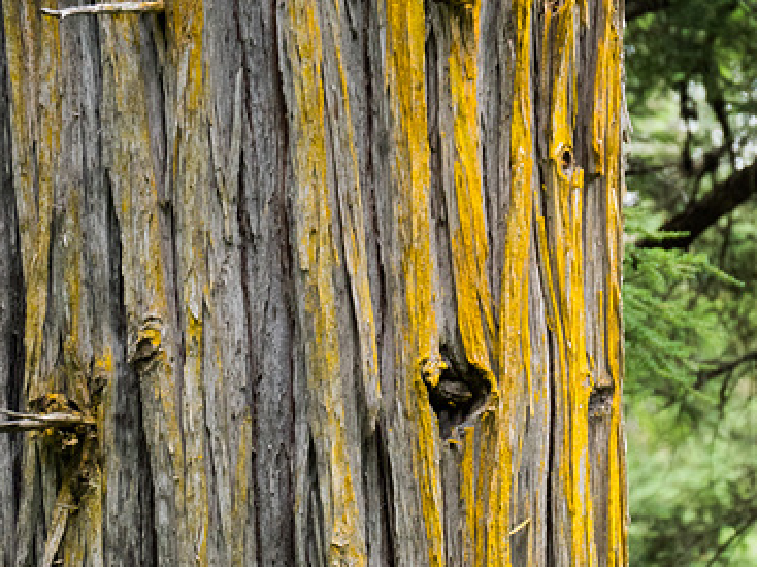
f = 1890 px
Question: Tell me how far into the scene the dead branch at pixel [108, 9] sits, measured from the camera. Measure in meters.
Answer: Around 1.529 meters.

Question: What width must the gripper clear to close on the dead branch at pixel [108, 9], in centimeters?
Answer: Around 1.0 centimeters.

